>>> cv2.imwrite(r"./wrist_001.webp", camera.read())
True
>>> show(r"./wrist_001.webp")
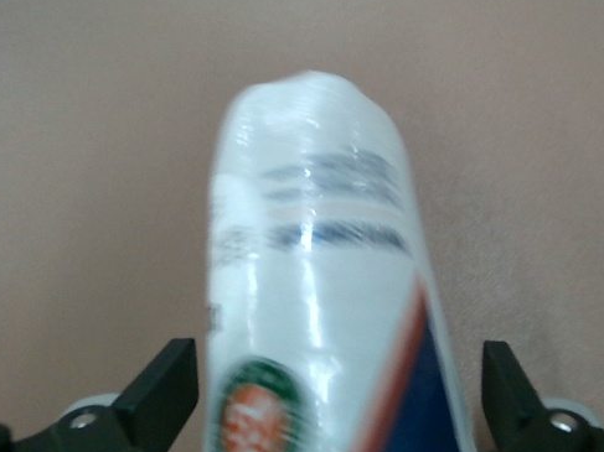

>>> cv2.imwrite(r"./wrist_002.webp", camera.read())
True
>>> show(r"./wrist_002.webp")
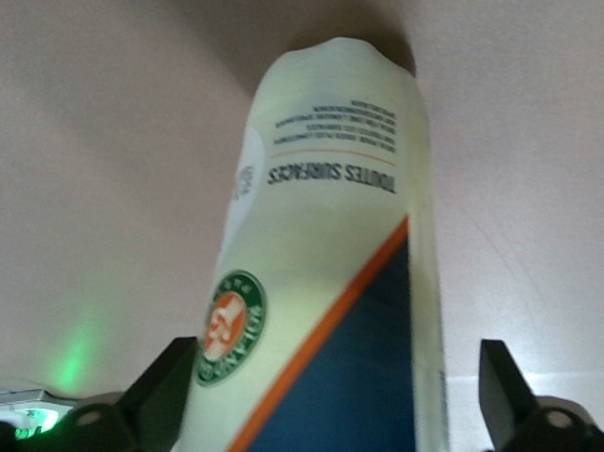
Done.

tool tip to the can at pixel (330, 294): 5.8 centimeters
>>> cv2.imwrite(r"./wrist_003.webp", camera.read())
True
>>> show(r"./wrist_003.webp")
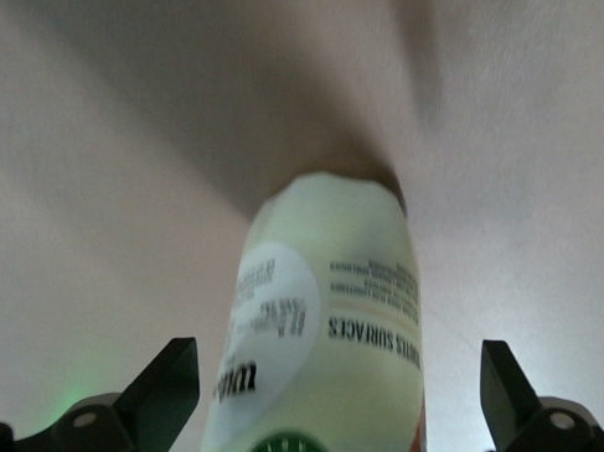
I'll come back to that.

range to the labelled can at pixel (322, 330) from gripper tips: 2.8 centimeters
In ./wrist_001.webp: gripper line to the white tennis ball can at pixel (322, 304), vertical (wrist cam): up by 3.8 centimeters
